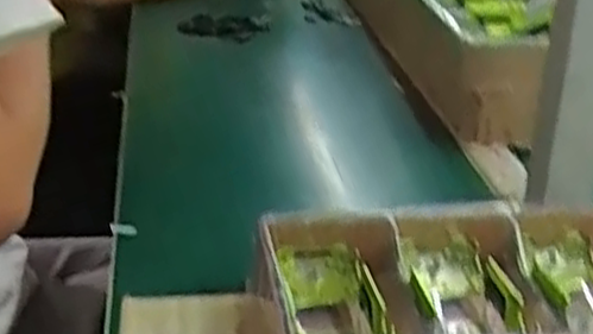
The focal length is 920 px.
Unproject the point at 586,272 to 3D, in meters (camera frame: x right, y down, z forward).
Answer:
(0.186, 0.068, 0.579)

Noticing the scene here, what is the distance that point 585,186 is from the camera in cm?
65.7

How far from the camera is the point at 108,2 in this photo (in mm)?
1160

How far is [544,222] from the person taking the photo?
588 mm

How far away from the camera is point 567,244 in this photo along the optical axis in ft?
1.897

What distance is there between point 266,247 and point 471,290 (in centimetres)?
13.6

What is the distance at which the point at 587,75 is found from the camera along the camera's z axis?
0.612 meters

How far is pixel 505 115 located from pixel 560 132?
0.632 ft

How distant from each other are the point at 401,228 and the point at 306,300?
79 millimetres

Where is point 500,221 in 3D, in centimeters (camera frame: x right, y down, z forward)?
(13.2, 3.5, 58.6)

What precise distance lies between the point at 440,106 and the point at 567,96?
254 mm

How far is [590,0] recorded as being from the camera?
58.9 cm

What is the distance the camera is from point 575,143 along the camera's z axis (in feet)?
2.094

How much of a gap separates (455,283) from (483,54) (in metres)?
0.272

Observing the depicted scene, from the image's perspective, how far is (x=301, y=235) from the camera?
1.899 feet

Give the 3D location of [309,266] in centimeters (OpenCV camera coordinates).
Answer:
(0.8, 6.2, 57.3)

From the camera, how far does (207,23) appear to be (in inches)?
47.37
